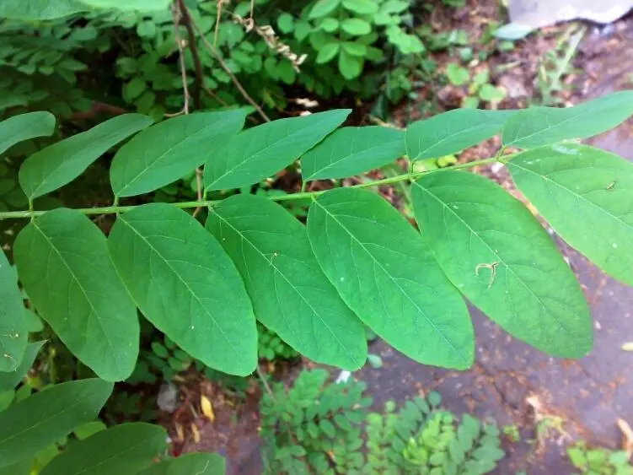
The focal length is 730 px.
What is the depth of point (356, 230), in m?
0.153
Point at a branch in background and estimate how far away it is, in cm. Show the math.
Pixel: (227, 70)
Edges: (183, 5), (267, 121)
Span in the image = √((267 − 183)² + (121 − 5)²) = 143 px
True span ≈ 5.7 cm
Depth = focal length × true span / span in the image = 730 × 5.7 / 143 = 29.1 cm
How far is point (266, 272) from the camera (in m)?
0.152
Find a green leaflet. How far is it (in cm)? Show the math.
Pixel: (502, 261)
Edges: (425, 176), (587, 352)
Span in the image = √((587 − 425)² + (352 − 176)²) = 239 px
True span ≈ 4.8 cm
Depth = focal length × true span / span in the image = 730 × 4.8 / 239 = 14.7 cm
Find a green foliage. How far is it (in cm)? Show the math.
Pixel: (387, 274)
Edges: (321, 197), (466, 367)
Span in the image = √((466 − 321)² + (367 − 197)²) = 223 px
True span ≈ 4.6 cm
Depth = focal length × true span / span in the image = 730 × 4.6 / 223 = 15.1 cm
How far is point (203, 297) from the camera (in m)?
0.149
